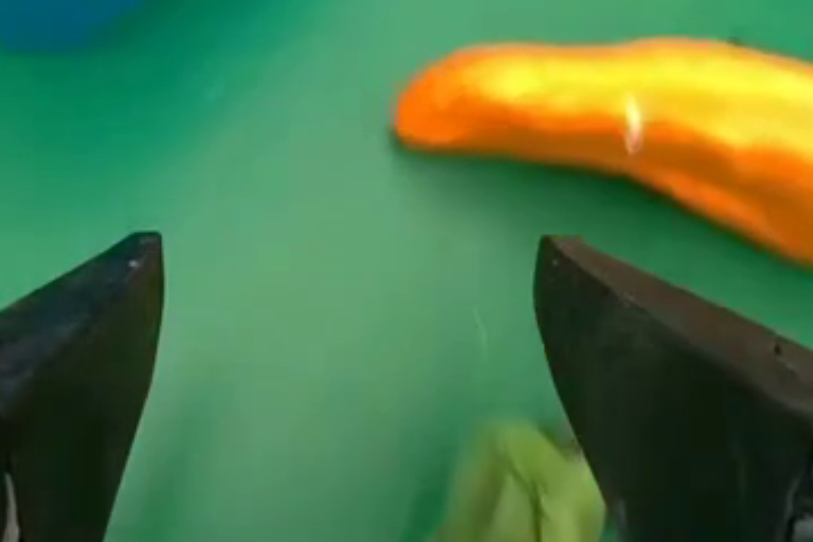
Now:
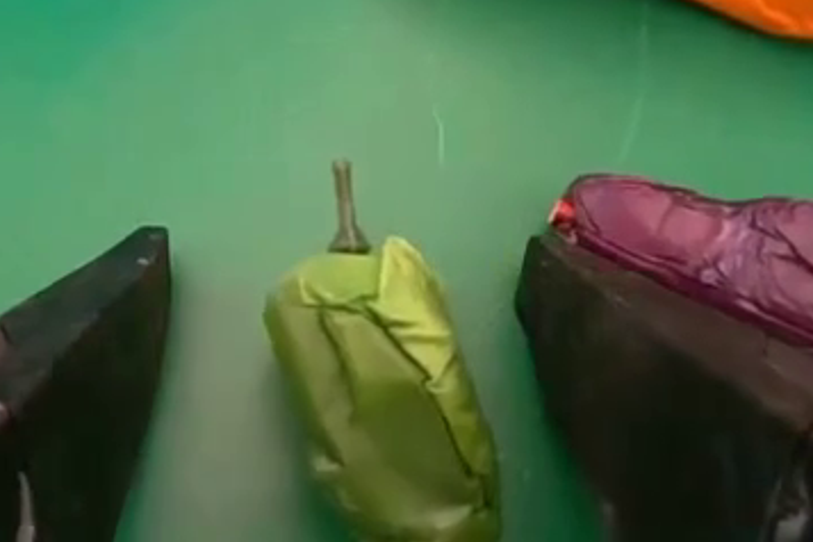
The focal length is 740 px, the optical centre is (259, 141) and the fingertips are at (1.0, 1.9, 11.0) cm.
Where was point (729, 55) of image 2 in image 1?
[743, 270]
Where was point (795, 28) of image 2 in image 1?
[802, 256]
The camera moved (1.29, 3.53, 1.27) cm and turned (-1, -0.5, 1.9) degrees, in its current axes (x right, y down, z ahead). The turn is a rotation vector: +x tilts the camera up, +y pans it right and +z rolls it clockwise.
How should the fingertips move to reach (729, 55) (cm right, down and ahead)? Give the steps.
Match in image 1: (743, 270)
Lens distortion: small
Without the rotation = (743, 270) rotated by (1, 0.5, -1.9) degrees = (755, 241)
Disparity in y = 241 - 55 = 186 px
Pixels from centre = 241 - 141 = 100 px
Depth = (focal length * move down - pixels from centre * move ahead) / disparity = (740 * 3.53 - 100 * 1.27) / 186 = (2612.2 - 127) / 186 = 2485.2 / 186 = 13.4 cm
Right of the camera ≈ 8.7 cm
Down from the camera ≈ -1.6 cm
From the fingertips = (right, down, depth) - fingertips = (8.7, -1.6, 13.4) - (1.0, 1.9, 11.0) = (7.7, -3.5, 2.4) cm
Between the fingers? no
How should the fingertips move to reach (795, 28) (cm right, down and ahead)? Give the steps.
Match in image 1: (802, 256)
Lens distortion: small
Without the rotation = (802, 256) rotated by (1, 0.5, -1.9) degrees = (814, 225)
Disparity in y = 225 - 28 = 197 px
Pixels from centre = 225 - 141 = 84 px
Depth = (focal length * move down - pixels from centre * move ahead) / disparity = (740 * 3.53 - 84 * 1.27) / 197 = (2612.2 - 106.68) / 197 = 2505.52 / 197 = 12.7 cm
Right of the camera = (x - centre x) * depth / focal length = (795 - 259) * 12.7 / 740 = 9.2 cm
Down from the camera = (y - centre y) * depth / focal length = (28 - 141) * 12.7 / 740 = -1.9 cm
From the fingertips = (right, down, depth) - fingertips = (9.2, -1.9, 12.7) - (1.0, 1.9, 11.0) = (8.2, -3.8, 1.7) cm
Between the fingers? no
